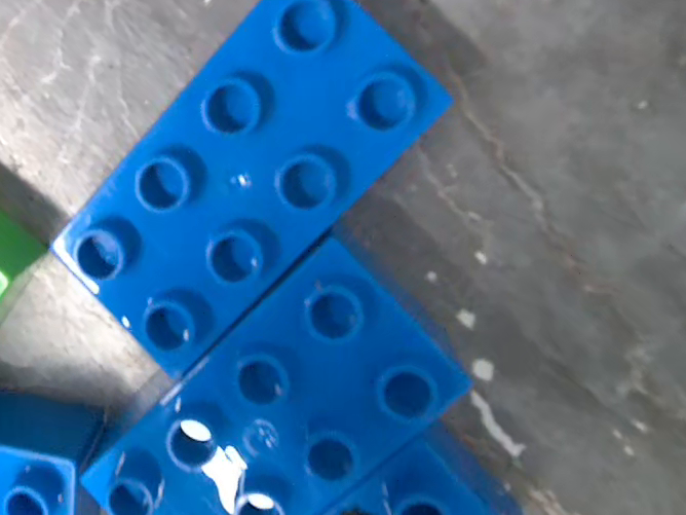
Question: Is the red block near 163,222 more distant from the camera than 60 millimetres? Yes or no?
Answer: can't see any red block

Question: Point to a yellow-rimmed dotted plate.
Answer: no yellow-rimmed dotted plate in this image

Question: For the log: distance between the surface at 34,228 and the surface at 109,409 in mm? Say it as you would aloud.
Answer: forty millimetres

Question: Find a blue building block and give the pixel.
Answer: 255,201

